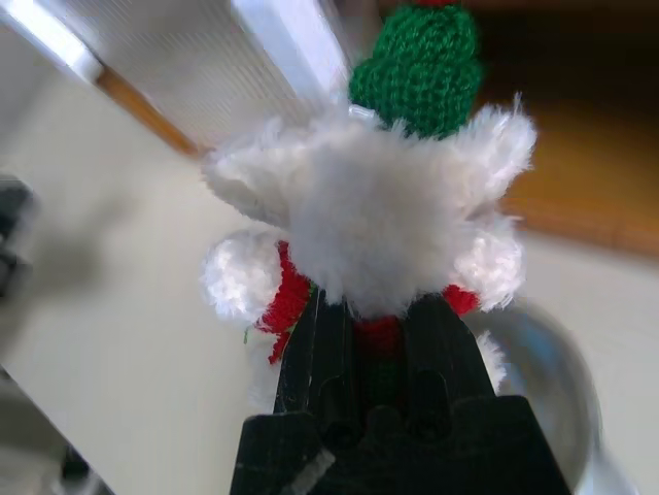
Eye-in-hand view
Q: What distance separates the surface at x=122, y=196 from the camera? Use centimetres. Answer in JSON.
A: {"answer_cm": 41.4}
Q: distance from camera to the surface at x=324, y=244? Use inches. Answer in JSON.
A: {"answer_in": 3.2}
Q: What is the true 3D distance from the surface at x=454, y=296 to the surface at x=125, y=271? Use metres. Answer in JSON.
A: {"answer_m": 0.342}
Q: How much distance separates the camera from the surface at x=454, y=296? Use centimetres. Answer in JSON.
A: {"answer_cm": 8.8}
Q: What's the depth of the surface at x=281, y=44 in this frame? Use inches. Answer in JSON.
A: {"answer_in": 6.2}
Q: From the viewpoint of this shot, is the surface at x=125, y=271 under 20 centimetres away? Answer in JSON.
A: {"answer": false}
